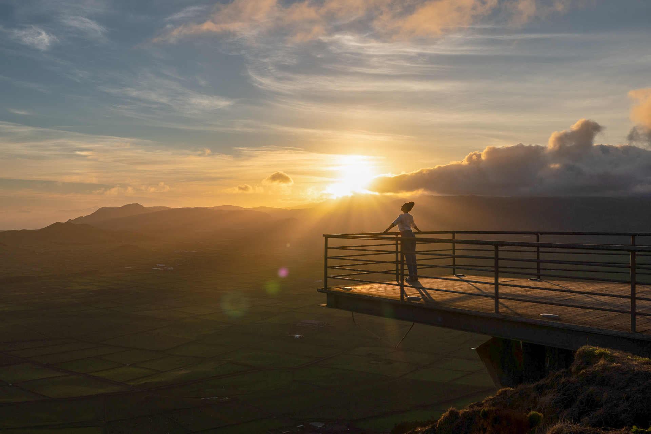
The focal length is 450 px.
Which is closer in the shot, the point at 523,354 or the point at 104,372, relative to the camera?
the point at 523,354

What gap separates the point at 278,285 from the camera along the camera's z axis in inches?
2243

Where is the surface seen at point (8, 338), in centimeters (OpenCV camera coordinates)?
(-1979, 762, 2802)

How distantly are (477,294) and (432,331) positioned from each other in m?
24.9

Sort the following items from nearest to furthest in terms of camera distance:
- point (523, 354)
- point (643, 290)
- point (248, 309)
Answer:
point (523, 354) → point (643, 290) → point (248, 309)

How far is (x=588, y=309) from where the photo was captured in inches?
275

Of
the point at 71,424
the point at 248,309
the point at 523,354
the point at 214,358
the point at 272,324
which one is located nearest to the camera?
the point at 523,354

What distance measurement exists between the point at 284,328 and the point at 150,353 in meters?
9.77

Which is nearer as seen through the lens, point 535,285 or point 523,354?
point 523,354

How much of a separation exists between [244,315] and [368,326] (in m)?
10.8

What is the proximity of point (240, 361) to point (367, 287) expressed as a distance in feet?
46.6

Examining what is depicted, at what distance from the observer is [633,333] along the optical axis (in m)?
5.87

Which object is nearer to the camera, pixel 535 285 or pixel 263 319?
pixel 535 285

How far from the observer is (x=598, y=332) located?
6.14 metres

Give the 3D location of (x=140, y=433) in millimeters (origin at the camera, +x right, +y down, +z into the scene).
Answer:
(-5695, 6669, 13789)

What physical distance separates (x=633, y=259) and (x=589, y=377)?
1.88m

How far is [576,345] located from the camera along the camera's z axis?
6.39 metres

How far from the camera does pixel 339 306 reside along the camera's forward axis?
10.4 meters

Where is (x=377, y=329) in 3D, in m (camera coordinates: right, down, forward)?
(3.45, 7.54, 29.95)

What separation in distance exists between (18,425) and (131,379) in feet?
16.7

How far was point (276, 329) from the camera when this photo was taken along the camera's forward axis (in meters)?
30.7

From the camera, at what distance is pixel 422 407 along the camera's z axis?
1700cm

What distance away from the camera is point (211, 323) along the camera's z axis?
32.7m
